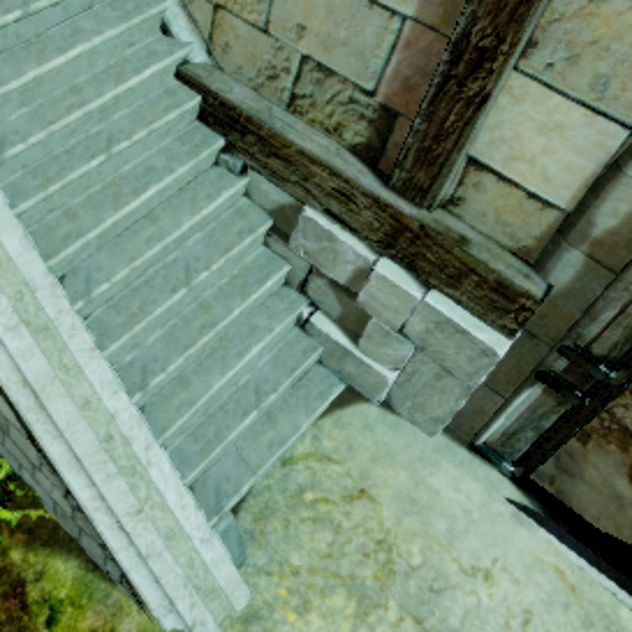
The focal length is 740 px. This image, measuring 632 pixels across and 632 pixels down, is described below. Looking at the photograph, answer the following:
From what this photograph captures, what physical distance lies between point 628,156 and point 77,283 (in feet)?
10.6

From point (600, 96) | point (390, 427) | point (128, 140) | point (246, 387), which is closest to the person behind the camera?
point (600, 96)

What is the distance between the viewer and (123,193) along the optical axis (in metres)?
4.94

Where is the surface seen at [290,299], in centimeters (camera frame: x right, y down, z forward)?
(-24, -15, 595)

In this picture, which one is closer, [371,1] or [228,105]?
[371,1]

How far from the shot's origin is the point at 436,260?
5.08 meters

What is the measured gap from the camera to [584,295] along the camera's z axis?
4.83 metres

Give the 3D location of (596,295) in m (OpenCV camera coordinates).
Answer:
(1.58, -0.15, 4.78)

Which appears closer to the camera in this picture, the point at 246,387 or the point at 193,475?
the point at 193,475

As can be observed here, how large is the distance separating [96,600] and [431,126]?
3743mm

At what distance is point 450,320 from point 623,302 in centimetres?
99

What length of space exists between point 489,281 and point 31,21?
135 inches

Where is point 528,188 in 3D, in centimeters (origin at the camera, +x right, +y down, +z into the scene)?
(120, -77, 466)

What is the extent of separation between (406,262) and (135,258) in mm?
1843

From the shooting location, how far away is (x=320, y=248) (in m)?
5.52

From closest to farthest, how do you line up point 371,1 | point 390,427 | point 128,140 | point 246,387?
point 371,1 → point 128,140 → point 246,387 → point 390,427

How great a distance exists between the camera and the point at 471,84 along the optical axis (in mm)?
4319

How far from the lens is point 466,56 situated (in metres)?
4.23

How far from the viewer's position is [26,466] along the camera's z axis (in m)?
4.88

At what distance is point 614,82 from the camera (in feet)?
13.2

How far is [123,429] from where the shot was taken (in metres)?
4.65

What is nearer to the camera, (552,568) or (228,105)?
(228,105)

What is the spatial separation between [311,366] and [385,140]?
203cm
